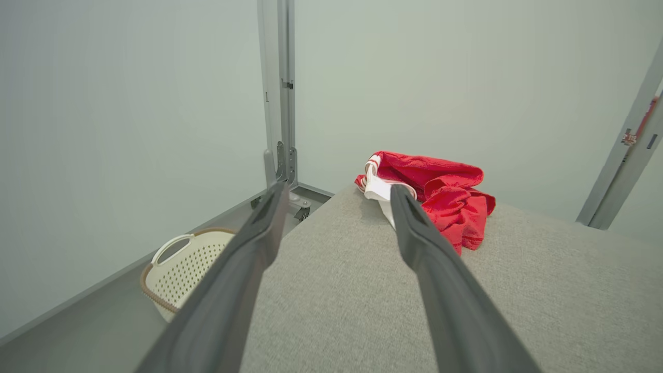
In this image, the depth of the surface at (543, 248) is roughly 34 cm.
Seen from the camera, the surface at (144, 85) lies further off than the surface at (576, 292) by about 28 cm.
Between the surface at (389, 142) and the surface at (114, 142), the object deeper in the scene is the surface at (389, 142).
Measured from the camera, the surface at (200, 165) is 73 cm away.
